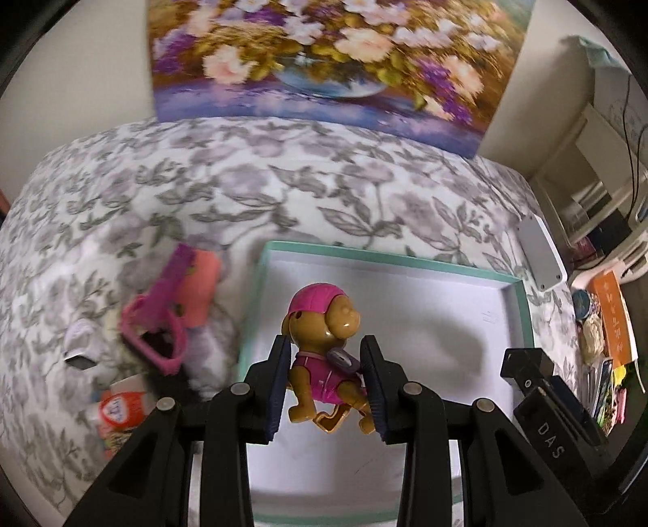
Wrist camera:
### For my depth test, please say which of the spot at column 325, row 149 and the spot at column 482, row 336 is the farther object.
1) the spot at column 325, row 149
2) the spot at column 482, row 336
1) the spot at column 325, row 149

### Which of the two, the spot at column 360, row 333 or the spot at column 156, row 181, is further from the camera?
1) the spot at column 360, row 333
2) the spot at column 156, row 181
2) the spot at column 156, row 181

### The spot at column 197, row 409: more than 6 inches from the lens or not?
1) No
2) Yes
1) No

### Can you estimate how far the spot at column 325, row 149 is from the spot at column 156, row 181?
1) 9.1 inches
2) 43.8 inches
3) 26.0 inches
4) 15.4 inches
1) 9.1 inches

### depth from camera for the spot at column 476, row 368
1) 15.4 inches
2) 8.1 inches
2) 8.1 inches

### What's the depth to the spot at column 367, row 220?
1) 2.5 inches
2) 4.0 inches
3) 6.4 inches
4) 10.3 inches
4) 10.3 inches

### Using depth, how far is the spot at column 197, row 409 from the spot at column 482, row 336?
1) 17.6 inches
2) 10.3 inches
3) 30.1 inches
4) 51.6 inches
2) 10.3 inches

